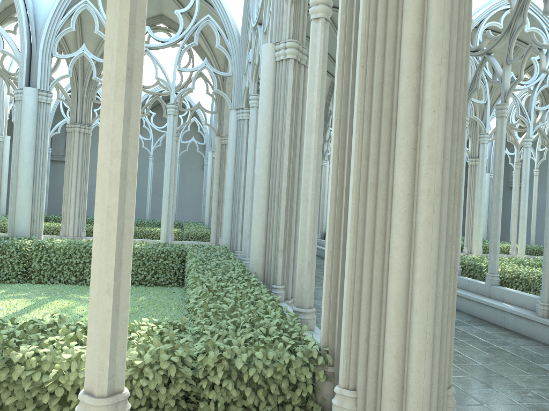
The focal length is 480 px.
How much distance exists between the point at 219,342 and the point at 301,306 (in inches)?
79.3

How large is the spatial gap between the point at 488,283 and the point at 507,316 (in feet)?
3.51

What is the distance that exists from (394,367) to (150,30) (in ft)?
32.8

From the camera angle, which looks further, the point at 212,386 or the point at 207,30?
the point at 207,30

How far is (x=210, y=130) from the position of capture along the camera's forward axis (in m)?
23.2

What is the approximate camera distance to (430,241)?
2.53 metres

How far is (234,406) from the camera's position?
2.98 meters

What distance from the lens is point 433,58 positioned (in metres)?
2.55

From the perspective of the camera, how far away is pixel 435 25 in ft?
8.35

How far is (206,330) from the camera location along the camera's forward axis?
3.38 m

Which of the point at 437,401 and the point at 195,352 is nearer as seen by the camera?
the point at 437,401

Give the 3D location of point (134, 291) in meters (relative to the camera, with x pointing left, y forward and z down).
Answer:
(2.66, 9.06, 1.65)

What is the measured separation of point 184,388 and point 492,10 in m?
12.8

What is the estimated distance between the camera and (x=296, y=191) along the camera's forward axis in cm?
655

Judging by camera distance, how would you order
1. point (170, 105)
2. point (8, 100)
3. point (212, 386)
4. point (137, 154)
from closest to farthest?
point (137, 154) → point (212, 386) → point (170, 105) → point (8, 100)

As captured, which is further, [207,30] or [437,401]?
[207,30]

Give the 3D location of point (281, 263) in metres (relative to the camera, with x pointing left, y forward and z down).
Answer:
(-0.09, 6.29, 0.77)

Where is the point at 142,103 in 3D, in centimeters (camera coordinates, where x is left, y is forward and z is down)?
(672, 2427, -521)

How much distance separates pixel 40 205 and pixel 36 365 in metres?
8.39

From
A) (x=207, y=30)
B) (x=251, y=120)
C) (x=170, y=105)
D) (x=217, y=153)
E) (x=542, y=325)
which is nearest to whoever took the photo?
(x=542, y=325)

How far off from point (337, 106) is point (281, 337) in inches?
69.3

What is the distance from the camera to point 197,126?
2796 centimetres

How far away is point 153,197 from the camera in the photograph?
2751cm
